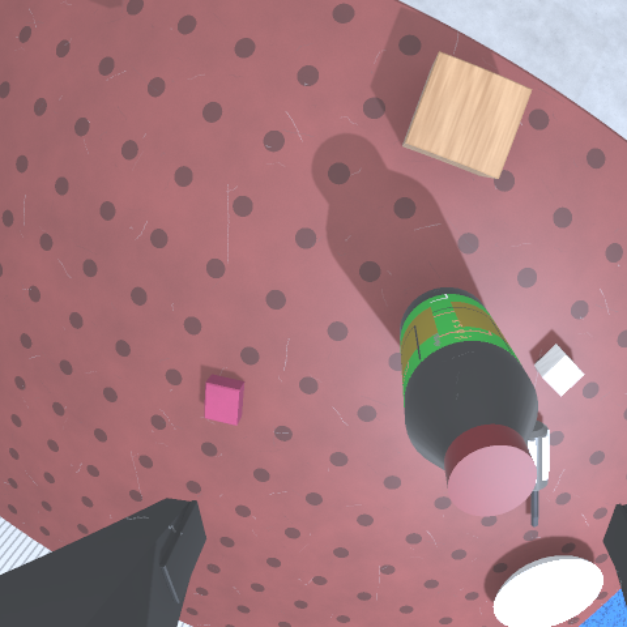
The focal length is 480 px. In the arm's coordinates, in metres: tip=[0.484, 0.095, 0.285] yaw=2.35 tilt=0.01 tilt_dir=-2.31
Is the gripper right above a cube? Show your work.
Cube: pixel (558, 370)
Going straight down, the gripper lands at: (395, 268)
Gap right in the picture: about 0.098 m
Gap up in the picture: about -0.053 m
Picture right, in the arm's axes = (cos(yaw), sin(yaw)) = (cos(2.35), sin(2.35)) = (-0.703, 0.711)
Picture up, in the arm's axes = (-sin(yaw), cos(yaw)) = (-0.711, -0.703)
Move = gap right * picture right + gap up * picture up = 0.098 * (-0.703, 0.711) + (-0.053) * (-0.711, -0.703) = (-0.031, 0.107) m
Target = tip + move = (0.484, 0.095) + (-0.031, 0.107) = (0.453, 0.202) m
Length of the move = sqrt((-0.031)^2 + 0.107^2) = 0.111 m
Lined up (within 0.02 m)? 0.111 >= 0.02, so no
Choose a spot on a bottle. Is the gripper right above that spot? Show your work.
Bottle: pixel (468, 401)
Going straight down, the gripper lands at: (395, 268)
Gap right in the picture: about 0.025 m
Gap up in the picture: about -0.020 m
Picture right, in the arm's axes = (cos(yaw), sin(yaw)) = (cos(2.35), sin(2.35)) = (-0.703, 0.711)
Picture up, in the arm's axes = (-sin(yaw), cos(yaw)) = (-0.711, -0.703)
Move = gap right * picture right + gap up * picture up = 0.025 * (-0.703, 0.711) + (-0.020) * (-0.711, -0.703) = (-0.003, 0.032) m
Target = tip + move = (0.484, 0.095) + (-0.003, 0.032) = (0.481, 0.127) m
Length of the move = sqrt((-0.003)^2 + 0.032^2) = 0.032 m
Lined up (within 0.02 m)? 0.032 >= 0.02, so no
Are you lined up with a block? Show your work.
Block: pixel (466, 116)
Going straight down, the gripper lands at: (395, 268)
Gap right in the picture: about 0.030 m
Gap up in the picture: about 0.083 m
Picture right, in the arm's axes = (cos(yaw), sin(yaw)) = (cos(2.35), sin(2.35)) = (-0.703, 0.711)
Picture up, in the arm's axes = (-sin(yaw), cos(yaw)) = (-0.711, -0.703)
Move = gap right * picture right + gap up * picture up = 0.030 * (-0.703, 0.711) + 0.083 * (-0.711, -0.703) = (-0.080, -0.037) m
Target = tip + move = (0.484, 0.095) + (-0.080, -0.037) = (0.404, 0.058) m
Length of the move = sqrt((-0.080)^2 + (-0.037)^2) = 0.088 m
Lined up (within 0.02 m)? 0.088 >= 0.02, so no
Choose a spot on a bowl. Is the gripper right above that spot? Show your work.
Bowl: pixel (547, 592)
Going straight down, the gripper lands at: (395, 268)
Gap right in the picture: about 0.142 m
Gap up in the picture: about -0.278 m
Picture right, in the arm's axes = (cos(yaw), sin(yaw)) = (cos(2.35), sin(2.35)) = (-0.703, 0.711)
Picture up, in the arm's axes = (-sin(yaw), cos(yaw)) = (-0.711, -0.703)
Move = gap right * picture right + gap up * picture up = 0.142 * (-0.703, 0.711) + (-0.278) * (-0.711, -0.703) = (0.098, 0.296) m
Target = tip + move = (0.484, 0.095) + (0.098, 0.296) = (0.582, 0.391) m
Length of the move = sqrt(0.098^2 + 0.296^2) = 0.312 m
Lined up (within 0.02 m)? 0.312 >= 0.02, so no
